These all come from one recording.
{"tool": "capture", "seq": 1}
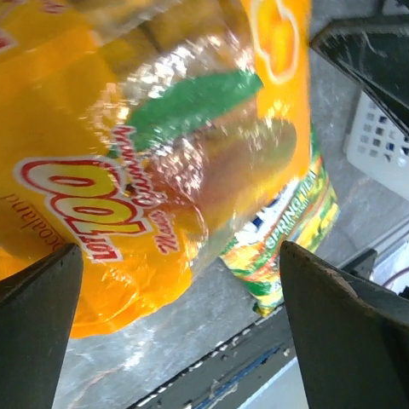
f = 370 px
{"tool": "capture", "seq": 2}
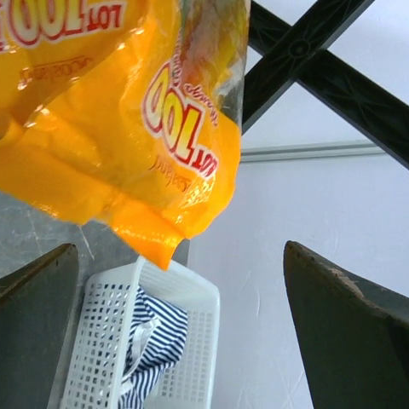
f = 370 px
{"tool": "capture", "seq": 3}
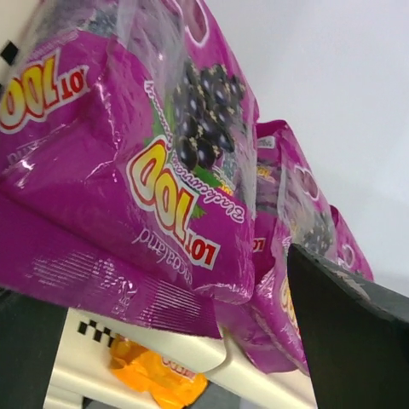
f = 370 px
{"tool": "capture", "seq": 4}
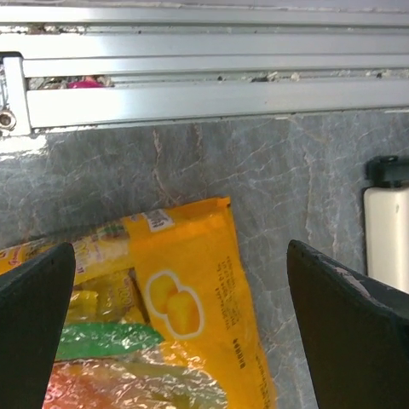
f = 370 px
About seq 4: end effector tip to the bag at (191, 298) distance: 3.4 cm
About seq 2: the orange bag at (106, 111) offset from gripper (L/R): left: 2.3 cm
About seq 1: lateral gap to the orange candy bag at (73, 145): left: 2.9 cm
